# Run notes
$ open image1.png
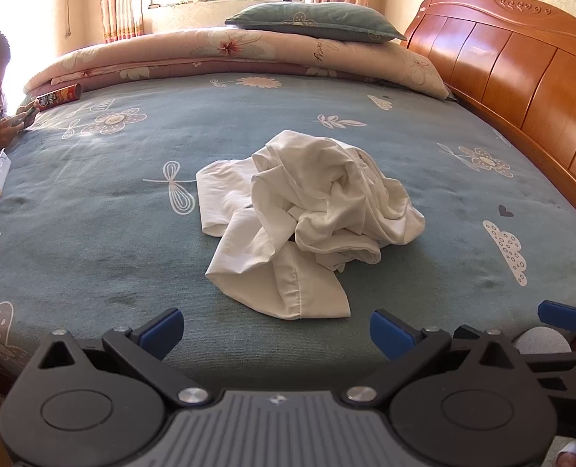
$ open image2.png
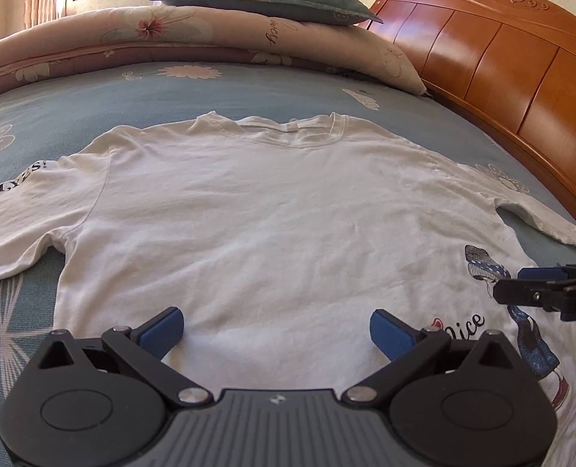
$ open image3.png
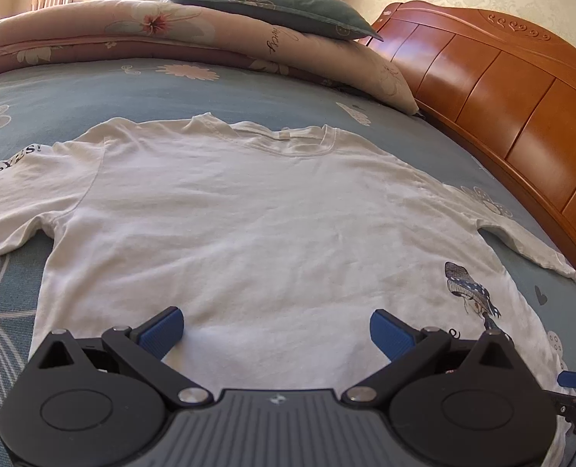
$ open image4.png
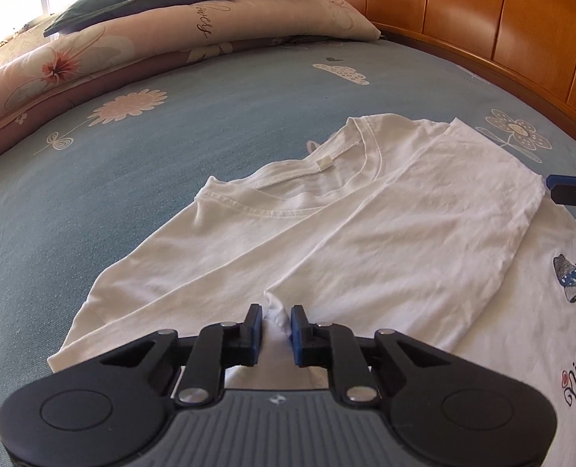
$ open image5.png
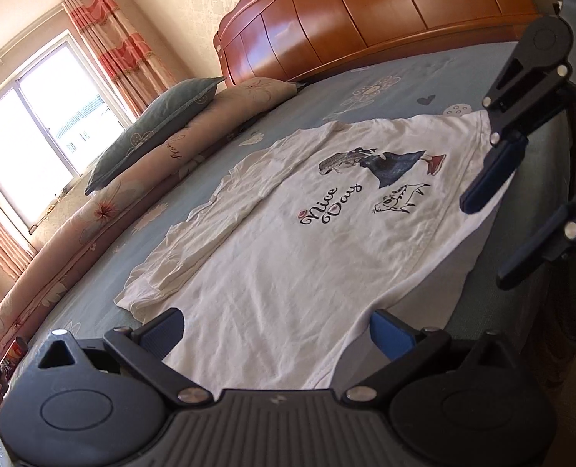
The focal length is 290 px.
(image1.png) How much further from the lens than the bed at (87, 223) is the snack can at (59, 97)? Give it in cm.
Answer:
41.0cm.
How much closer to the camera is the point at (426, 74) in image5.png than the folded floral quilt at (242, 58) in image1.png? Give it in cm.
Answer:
39.6cm.
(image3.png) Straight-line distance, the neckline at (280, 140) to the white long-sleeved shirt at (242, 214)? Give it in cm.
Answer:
17.1cm.
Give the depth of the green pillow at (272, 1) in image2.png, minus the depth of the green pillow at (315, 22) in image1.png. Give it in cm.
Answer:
-24.9cm.
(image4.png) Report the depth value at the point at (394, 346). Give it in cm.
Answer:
8.3cm.
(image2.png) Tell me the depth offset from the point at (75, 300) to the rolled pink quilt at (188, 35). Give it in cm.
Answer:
46.4cm.
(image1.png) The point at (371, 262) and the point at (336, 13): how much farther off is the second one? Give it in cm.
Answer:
61.3cm.
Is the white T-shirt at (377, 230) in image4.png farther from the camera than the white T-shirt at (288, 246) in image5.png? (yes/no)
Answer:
No.
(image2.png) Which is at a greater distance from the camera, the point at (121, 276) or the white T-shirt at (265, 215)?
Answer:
The white T-shirt at (265, 215).
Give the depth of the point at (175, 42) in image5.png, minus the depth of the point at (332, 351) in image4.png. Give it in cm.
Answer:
193.5cm.
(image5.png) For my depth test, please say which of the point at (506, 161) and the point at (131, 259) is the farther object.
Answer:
The point at (131, 259).
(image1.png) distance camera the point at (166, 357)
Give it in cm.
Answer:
21.6cm.
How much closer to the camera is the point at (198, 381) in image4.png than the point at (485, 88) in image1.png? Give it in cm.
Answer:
80.4cm.
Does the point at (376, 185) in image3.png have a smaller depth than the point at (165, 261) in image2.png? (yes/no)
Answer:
No.
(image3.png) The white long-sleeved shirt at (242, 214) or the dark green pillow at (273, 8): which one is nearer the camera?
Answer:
The white long-sleeved shirt.
